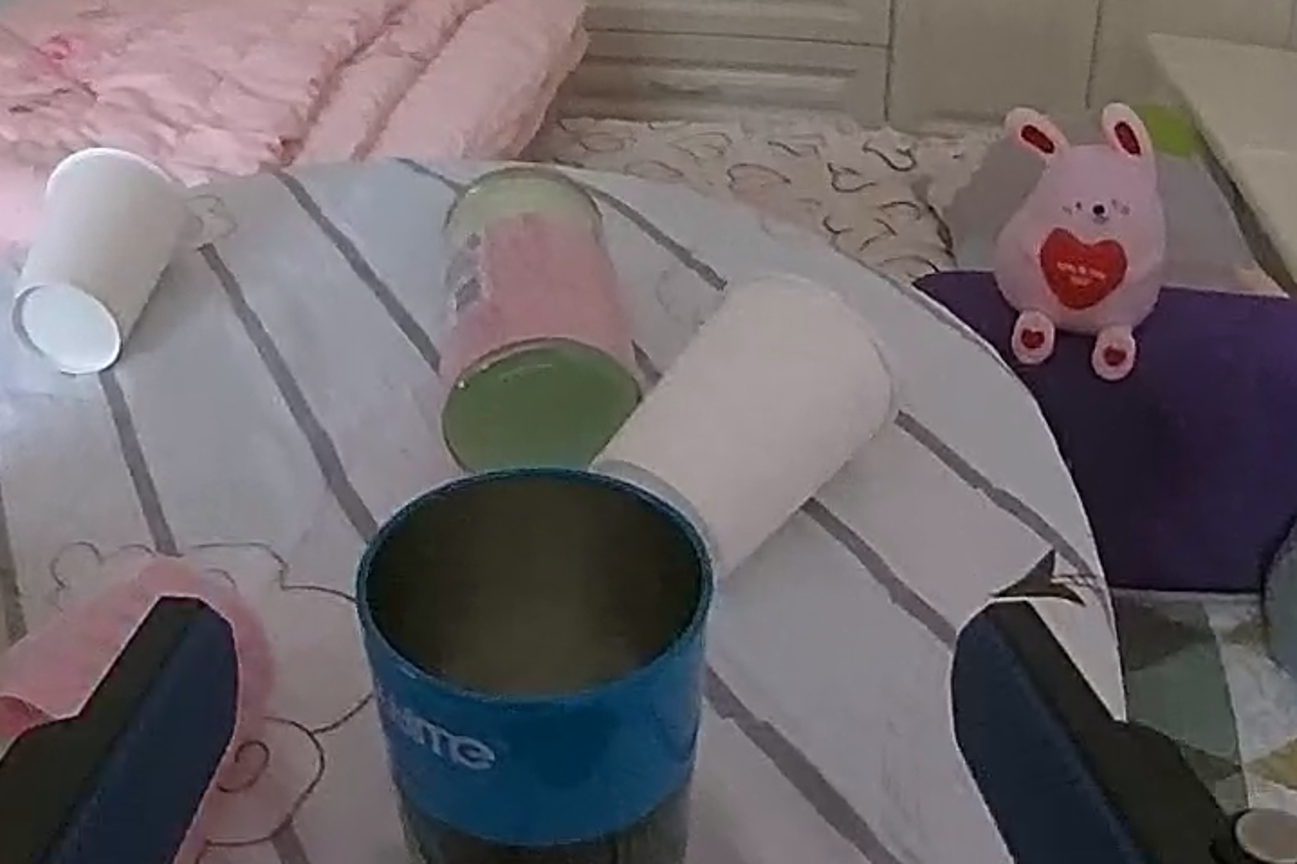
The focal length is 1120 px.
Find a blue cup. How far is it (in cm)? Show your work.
Position in the image: (534, 608)
Edge pixels: (383, 729), (697, 729)
Apparent size = 697 − 383 = 314 px
True size ≈ 5.7 cm
Distance = focal length × true size ÷ apparent size = 1120 × 5.7 ÷ 314 = 20.3 cm
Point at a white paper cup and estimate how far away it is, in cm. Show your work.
Position in the image: (774, 397)
Edge pixels: (684, 349), (827, 478)
Apparent size = √((827 − 684)² + (478 − 349)²) = 193 px
True size ≈ 5.9 cm
Distance = focal length × true size ÷ apparent size = 1120 × 5.9 ÷ 193 = 34.2 cm
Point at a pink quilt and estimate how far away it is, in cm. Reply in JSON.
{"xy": [224, 64], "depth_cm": 127.8}
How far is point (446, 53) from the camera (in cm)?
142.0
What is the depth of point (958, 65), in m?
1.99
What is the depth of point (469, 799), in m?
0.19
